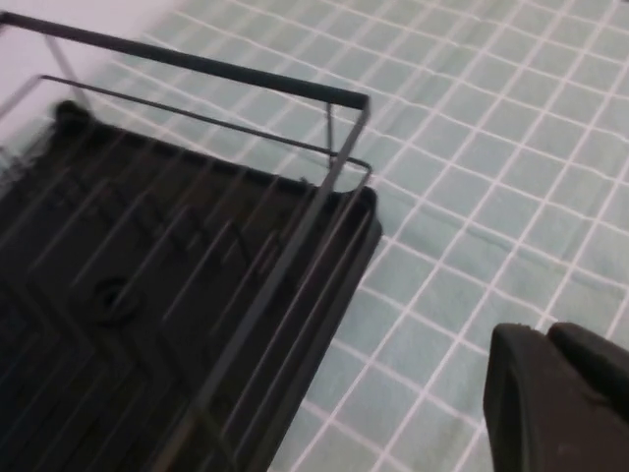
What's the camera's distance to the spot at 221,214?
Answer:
48.0cm.
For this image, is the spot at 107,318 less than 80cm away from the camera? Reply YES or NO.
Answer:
YES.
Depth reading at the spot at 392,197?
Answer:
46.2cm.
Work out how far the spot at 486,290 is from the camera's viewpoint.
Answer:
39.9cm.
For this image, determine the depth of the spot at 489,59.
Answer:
54.3cm.
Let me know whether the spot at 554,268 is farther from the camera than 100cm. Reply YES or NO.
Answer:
NO.
